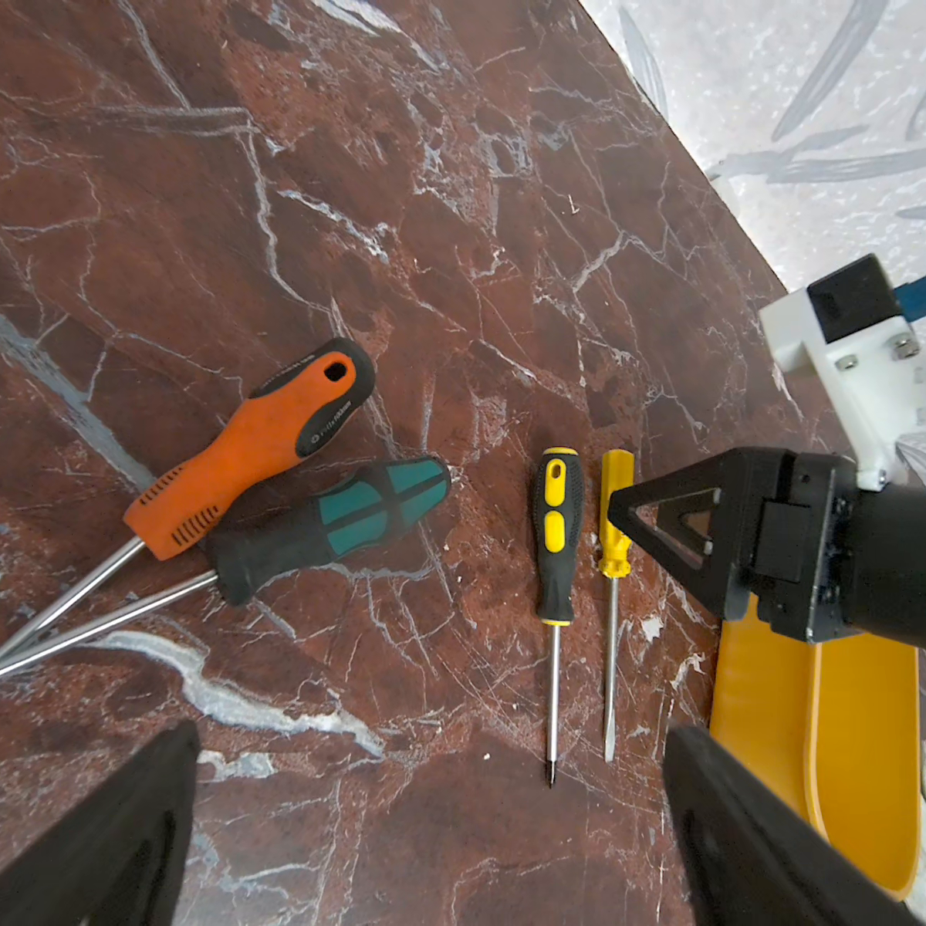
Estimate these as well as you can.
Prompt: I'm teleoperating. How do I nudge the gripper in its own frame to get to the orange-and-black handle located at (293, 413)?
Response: 4.6 cm to the left, 2.0 cm up, 10.6 cm forward

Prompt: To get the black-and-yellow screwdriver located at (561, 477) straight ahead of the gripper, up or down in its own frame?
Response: down

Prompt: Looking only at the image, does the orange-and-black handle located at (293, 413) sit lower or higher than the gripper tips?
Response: higher

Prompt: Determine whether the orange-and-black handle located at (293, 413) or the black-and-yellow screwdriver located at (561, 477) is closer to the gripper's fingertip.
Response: orange-and-black handle

